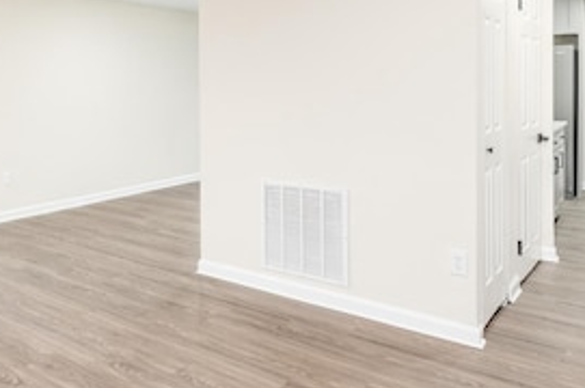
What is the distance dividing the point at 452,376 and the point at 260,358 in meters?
0.87

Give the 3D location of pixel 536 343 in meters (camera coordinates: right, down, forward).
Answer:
(1.18, 0.73, 3.63)

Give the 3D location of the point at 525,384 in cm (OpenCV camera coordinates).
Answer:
(97, 81, 316)

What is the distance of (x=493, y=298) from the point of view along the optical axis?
386 cm

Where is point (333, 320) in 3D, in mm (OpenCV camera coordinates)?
(185, 697, 3713)

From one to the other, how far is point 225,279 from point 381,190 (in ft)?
4.28

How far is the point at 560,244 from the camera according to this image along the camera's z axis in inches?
227

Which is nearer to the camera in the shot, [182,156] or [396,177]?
[396,177]

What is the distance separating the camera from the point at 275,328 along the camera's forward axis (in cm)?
352

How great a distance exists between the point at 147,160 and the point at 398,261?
4582mm

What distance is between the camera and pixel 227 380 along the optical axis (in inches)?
114

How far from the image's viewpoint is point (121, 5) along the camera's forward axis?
673 cm

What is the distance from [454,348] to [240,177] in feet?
5.09

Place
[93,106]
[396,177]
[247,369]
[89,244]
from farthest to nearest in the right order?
[93,106] > [89,244] > [396,177] > [247,369]

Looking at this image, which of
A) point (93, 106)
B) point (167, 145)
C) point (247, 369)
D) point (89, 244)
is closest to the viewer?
point (247, 369)

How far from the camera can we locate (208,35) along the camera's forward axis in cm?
402

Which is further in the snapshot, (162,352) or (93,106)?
(93,106)

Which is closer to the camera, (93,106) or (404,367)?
(404,367)

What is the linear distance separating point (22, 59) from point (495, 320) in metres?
4.70

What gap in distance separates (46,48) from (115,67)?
1.08 meters

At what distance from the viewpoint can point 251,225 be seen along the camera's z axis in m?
4.11

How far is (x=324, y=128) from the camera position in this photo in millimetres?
3714

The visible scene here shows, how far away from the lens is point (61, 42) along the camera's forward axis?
6.00 metres
